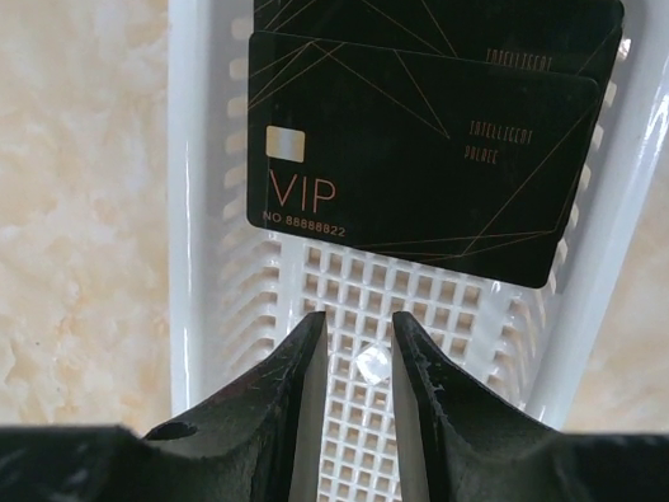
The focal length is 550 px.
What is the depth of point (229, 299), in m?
0.168
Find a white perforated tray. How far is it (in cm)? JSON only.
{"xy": [255, 277], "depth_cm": 18.4}
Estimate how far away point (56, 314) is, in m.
0.224
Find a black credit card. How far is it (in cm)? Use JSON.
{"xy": [415, 154], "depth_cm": 13.9}
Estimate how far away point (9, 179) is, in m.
0.203
